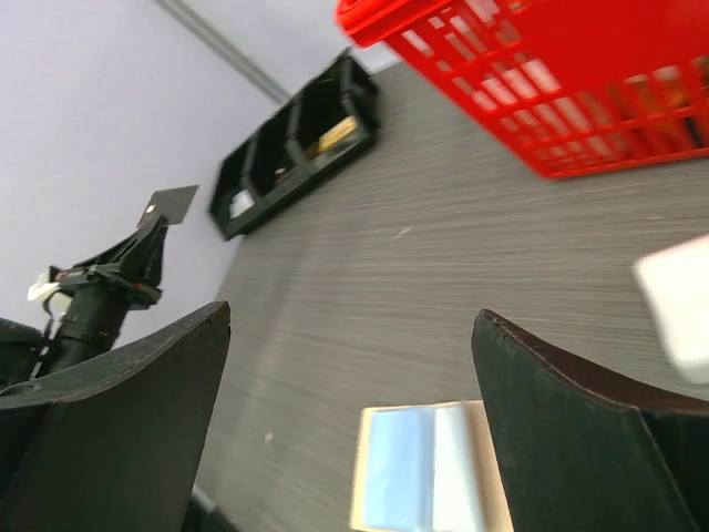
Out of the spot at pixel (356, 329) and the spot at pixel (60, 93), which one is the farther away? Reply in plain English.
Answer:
The spot at pixel (60, 93) is deeper.
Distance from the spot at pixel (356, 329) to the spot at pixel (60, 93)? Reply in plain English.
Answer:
Just about 62.6cm.
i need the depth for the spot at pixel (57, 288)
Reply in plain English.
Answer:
It's roughly 48.4cm from the lens.
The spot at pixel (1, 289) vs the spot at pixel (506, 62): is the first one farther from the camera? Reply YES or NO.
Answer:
YES
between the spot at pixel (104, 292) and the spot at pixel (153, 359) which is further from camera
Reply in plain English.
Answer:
I think the spot at pixel (104, 292).
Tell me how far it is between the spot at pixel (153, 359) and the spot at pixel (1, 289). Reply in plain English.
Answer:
approx 73.9cm
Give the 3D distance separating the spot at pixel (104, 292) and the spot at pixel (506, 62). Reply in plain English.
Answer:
About 43.3cm apart.
